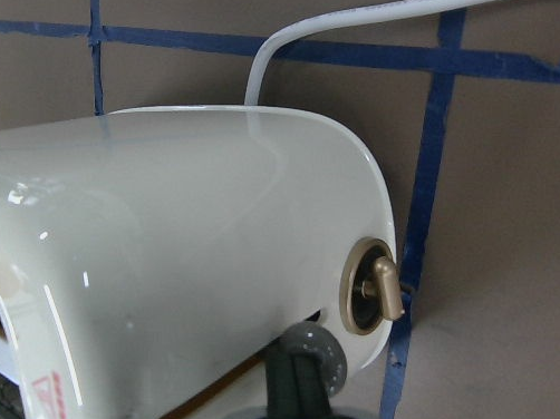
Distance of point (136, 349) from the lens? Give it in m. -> It's about 0.130 m away.
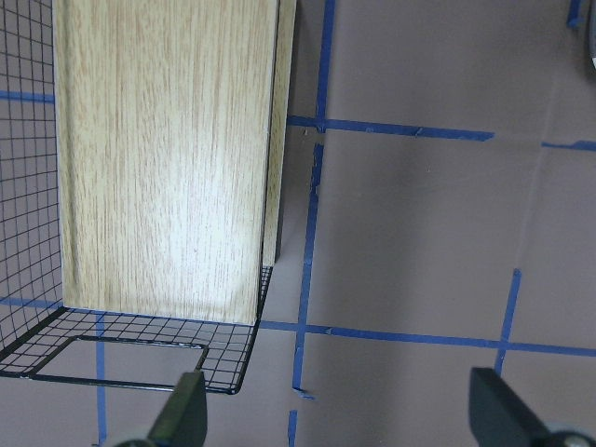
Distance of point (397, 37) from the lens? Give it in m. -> It's about 0.437 m away.
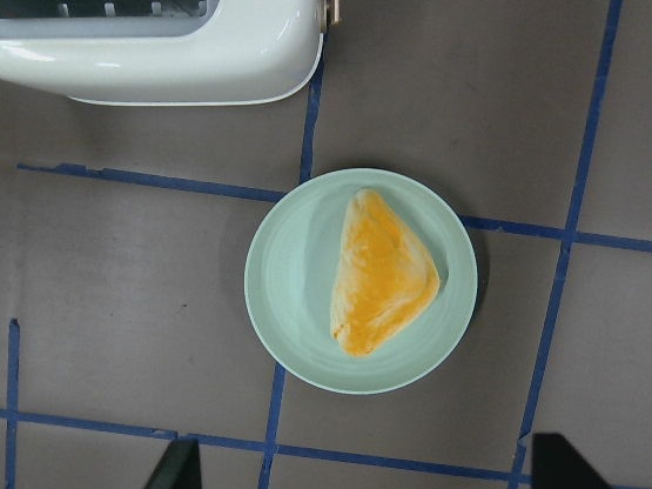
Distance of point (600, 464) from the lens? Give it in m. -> It's about 0.515 m away.
